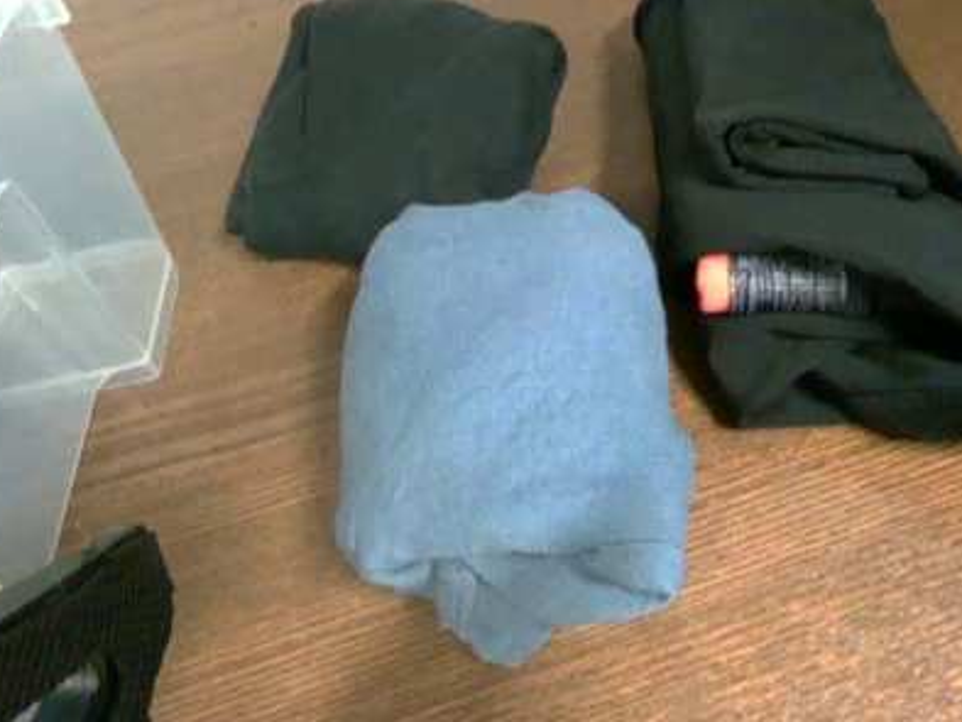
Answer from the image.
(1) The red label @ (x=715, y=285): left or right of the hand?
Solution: I'd say right.
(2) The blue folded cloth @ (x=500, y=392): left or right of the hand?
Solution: I'd say left.
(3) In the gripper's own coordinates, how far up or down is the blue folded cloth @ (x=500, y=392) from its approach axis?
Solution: It's 35 mm down.
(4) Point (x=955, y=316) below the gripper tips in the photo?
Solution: No.
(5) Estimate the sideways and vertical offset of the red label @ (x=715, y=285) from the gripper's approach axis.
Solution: The gripper should go 52 mm right and 32 mm down.
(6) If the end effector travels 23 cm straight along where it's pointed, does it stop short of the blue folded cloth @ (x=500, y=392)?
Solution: No.
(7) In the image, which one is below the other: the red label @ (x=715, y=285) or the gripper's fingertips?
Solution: The gripper's fingertips appear below the red label @ (x=715, y=285) in the image.
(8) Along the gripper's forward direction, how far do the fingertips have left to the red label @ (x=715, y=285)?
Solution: Approximately 150 mm.
